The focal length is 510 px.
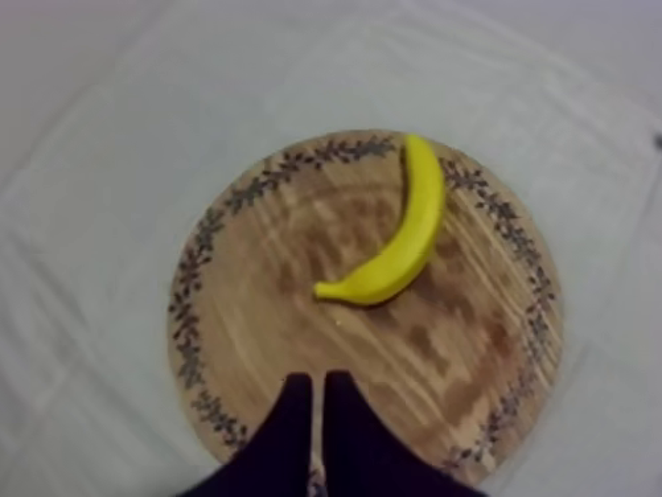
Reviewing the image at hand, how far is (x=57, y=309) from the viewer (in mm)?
459

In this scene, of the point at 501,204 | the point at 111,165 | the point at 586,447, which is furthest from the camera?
the point at 111,165

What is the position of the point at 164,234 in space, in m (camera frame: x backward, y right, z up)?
(-0.467, -0.157, 0.013)

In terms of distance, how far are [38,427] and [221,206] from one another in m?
0.287

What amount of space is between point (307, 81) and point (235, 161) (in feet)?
0.368

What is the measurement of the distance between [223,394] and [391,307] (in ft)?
0.509

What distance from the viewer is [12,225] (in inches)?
19.34

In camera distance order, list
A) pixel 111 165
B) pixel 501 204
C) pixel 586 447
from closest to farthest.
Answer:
pixel 586 447, pixel 501 204, pixel 111 165

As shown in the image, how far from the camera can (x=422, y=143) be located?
442mm

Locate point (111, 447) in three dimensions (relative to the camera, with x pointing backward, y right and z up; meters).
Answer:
(-0.406, -0.197, -0.180)

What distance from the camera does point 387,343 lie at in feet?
1.319

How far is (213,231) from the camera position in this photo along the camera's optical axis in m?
0.455

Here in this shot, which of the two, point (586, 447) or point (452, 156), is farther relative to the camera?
point (452, 156)

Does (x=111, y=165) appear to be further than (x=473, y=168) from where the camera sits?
Yes

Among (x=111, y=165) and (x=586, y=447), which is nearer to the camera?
(x=586, y=447)

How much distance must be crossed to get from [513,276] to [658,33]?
363 mm

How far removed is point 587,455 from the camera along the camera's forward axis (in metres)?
0.353

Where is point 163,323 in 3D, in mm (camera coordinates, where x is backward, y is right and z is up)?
(-438, -150, -67)

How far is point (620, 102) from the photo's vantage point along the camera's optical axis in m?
0.446

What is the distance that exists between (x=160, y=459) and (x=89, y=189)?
287 mm

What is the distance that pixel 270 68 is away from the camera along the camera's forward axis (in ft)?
1.691

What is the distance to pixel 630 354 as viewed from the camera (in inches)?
14.71

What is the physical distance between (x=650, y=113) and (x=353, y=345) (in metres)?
0.382
